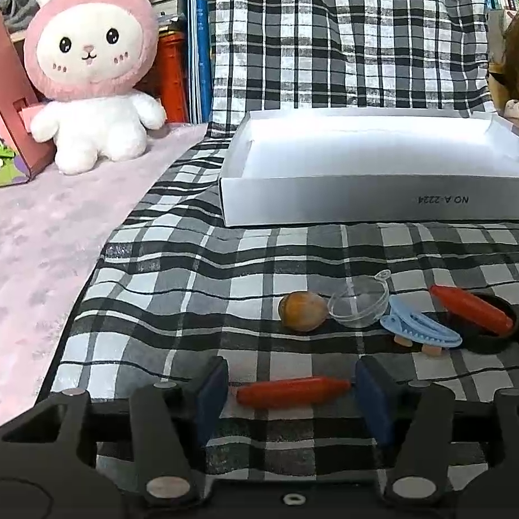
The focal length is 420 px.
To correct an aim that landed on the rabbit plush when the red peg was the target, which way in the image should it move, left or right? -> right
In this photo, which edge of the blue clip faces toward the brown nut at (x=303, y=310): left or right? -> left
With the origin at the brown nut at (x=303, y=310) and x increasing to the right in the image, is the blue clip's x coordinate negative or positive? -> positive
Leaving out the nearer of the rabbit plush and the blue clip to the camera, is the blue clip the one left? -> no
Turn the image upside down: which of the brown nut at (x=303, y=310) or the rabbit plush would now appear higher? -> the brown nut
